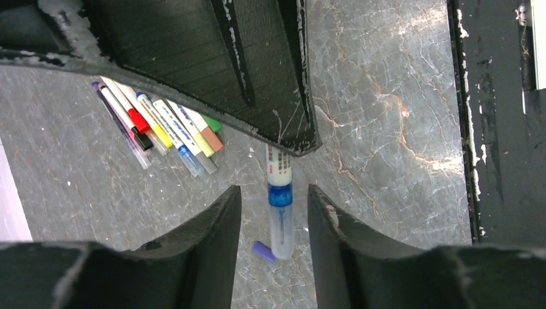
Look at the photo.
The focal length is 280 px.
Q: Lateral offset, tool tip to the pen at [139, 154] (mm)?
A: Left 185 mm
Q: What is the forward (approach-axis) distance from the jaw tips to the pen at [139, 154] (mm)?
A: Roughly 161 mm
